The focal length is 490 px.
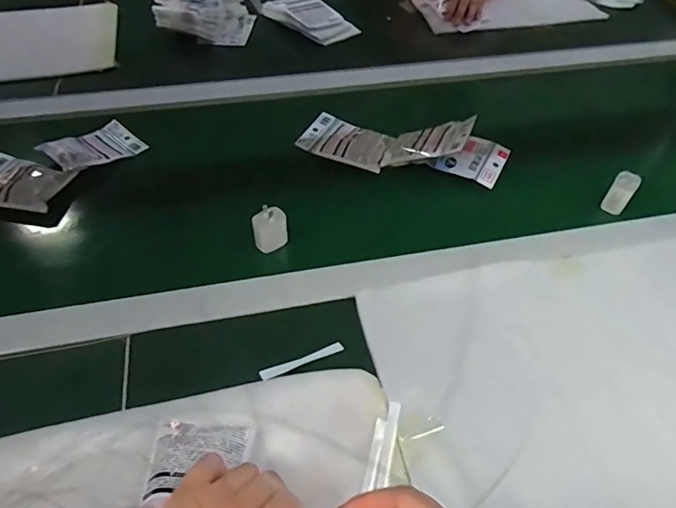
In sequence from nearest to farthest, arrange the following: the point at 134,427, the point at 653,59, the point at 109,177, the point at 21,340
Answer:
the point at 134,427 → the point at 21,340 → the point at 109,177 → the point at 653,59

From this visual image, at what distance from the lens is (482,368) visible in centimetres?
50.6

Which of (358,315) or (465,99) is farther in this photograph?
(465,99)

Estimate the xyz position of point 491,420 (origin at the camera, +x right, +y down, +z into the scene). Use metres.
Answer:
(0.148, 0.161, 0.472)

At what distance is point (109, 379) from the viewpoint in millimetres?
522

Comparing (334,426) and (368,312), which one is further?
(368,312)

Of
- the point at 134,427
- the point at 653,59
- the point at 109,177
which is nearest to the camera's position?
the point at 134,427

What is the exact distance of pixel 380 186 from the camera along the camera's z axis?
724mm

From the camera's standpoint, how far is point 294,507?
37.0 centimetres

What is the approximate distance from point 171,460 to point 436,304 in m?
0.315

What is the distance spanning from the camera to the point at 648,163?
1177mm

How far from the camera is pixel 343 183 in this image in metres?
0.741

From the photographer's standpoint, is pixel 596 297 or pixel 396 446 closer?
pixel 396 446

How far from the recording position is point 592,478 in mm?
432

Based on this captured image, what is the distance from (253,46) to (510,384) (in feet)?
2.669

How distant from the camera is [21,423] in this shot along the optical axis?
485mm

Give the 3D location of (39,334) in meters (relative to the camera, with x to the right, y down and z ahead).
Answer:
(-0.320, 0.086, 0.522)

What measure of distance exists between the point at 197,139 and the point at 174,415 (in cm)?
42.6

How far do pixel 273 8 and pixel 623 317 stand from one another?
0.867 metres

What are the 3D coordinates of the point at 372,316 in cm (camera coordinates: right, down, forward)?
(4.0, 7.1, 55.5)

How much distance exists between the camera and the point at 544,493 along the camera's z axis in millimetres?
425

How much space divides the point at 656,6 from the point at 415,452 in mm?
1155

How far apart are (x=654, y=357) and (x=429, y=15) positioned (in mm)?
815
